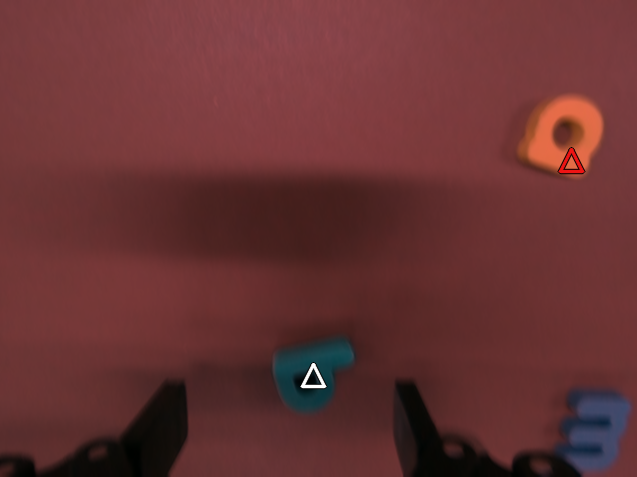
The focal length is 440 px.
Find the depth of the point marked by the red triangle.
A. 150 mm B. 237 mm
A

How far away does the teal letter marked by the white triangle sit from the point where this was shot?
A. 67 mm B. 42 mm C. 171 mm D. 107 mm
C

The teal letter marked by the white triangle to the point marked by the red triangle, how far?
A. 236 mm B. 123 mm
B

